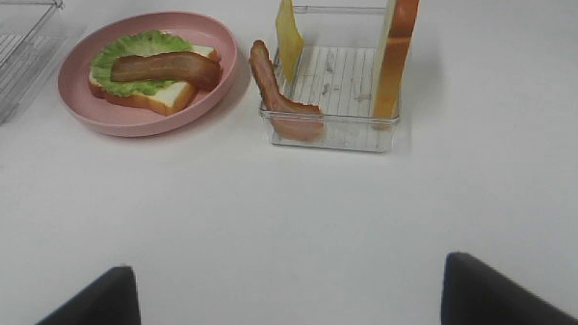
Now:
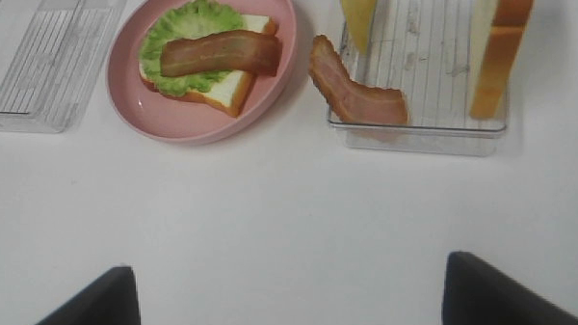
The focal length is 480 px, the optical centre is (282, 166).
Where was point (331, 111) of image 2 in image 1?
[263, 104]
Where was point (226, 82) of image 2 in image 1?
[171, 89]
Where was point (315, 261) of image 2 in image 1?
[239, 229]
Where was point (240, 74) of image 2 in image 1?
[184, 84]
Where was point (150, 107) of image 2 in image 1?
[94, 108]
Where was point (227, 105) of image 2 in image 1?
[170, 106]
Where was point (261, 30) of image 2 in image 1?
[206, 55]
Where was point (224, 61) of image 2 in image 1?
[172, 71]
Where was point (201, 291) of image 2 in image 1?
[126, 255]
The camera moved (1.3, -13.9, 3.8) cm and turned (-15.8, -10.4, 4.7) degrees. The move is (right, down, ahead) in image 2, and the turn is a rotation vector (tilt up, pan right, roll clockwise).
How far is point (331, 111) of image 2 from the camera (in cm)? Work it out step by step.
Same point in image 1: (263, 104)
Lens distortion: small
With the camera's turn undone = (263, 104) rotated by (15.8, 10.4, -4.7) degrees = (342, -43)
Shift in y = -43 - 111 = -154 px
Pixels from centre = -43 - 166 = -209 px
Depth = (focal length × move down - pixels from centre × move ahead) / shift = (480 × (-13.9) - (-209) × 3.8) / (-154) = (-6672 - (-794.2)) / (-154) = -5877.8 / (-154) = 38.2 cm
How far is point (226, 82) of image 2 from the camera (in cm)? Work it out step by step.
Same point in image 1: (171, 89)
Lens distortion: small
With the camera's turn undone = (171, 89) rotated by (15.8, 10.4, -4.7) degrees = (243, -46)
Shift in y = -46 - 82 = -128 px
Pixels from centre = -46 - 166 = -212 px
Depth = (focal length × move down - pixels from centre × move ahead) / shift = (480 × (-13.9) - (-212) × 3.8) / (-128) = (-6672 - (-805.6)) / (-128) = -5866.4 / (-128) = 45.8 cm
